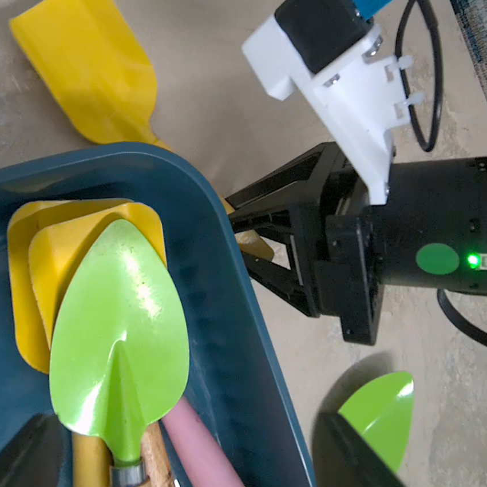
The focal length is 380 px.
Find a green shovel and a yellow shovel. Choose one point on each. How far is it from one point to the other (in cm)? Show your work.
Green shovel: at (122, 332), depth ≈ 18.6 cm
Yellow shovel: at (76, 36), depth ≈ 23.7 cm
Offset in the image plane ≈ 16.1 cm
Depth offset = 23.7 - 18.6 = 5.1 cm
Straight-line distance = √(offset in the image plane² + depth offset²) = √(16.1² + 5.1²) = 16.9 cm
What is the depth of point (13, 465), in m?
0.075
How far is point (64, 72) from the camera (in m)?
0.232
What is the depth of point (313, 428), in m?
0.273
